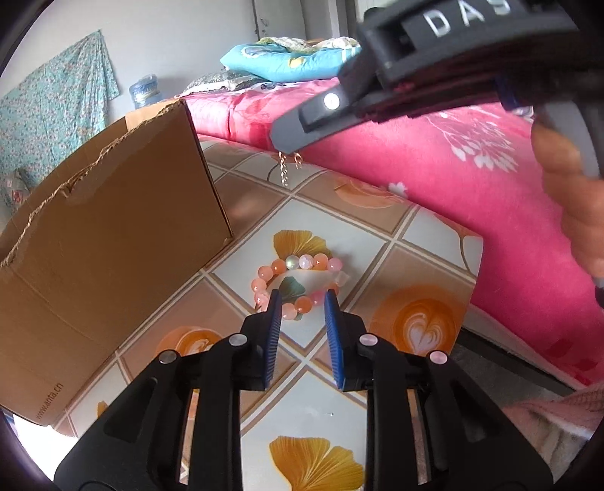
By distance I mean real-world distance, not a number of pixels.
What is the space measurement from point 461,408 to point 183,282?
174 millimetres

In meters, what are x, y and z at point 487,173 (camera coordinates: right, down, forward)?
(0.183, -0.067, 0.169)

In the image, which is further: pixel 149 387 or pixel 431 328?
pixel 431 328

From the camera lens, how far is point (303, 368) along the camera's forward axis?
0.109 metres

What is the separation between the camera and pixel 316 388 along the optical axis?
10.0cm

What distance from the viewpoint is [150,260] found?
121mm

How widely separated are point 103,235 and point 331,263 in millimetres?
138

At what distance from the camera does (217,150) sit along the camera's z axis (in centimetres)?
30.3

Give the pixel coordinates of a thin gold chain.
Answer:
[284, 170]

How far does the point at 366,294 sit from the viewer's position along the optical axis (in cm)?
13.4

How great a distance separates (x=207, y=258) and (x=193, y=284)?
0.87 inches

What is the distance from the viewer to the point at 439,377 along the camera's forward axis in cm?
5.3

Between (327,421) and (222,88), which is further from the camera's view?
(222,88)

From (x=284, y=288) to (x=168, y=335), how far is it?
8.6 centimetres

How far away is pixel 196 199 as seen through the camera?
0.134 metres

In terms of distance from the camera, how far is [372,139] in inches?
9.39

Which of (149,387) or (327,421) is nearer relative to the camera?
(149,387)

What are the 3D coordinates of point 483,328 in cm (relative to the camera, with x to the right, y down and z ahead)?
(25.0, 12.1, 23.4)
